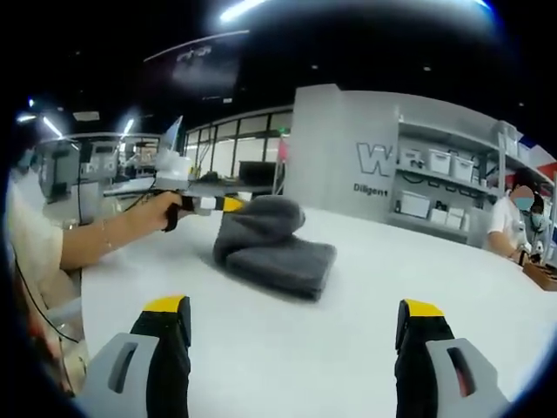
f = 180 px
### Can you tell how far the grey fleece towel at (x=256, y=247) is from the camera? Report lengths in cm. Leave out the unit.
33.8

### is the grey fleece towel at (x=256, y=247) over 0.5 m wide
no

